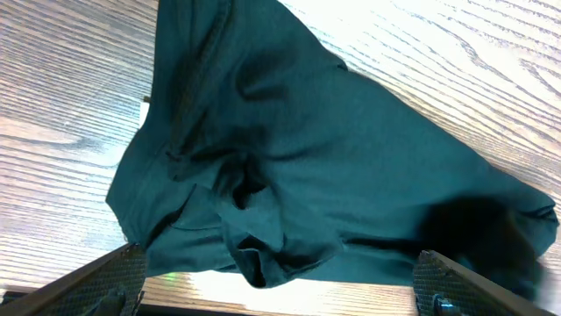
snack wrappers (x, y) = no snack wrappers in view
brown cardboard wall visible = 0
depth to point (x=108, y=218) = 0.248m
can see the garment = 1
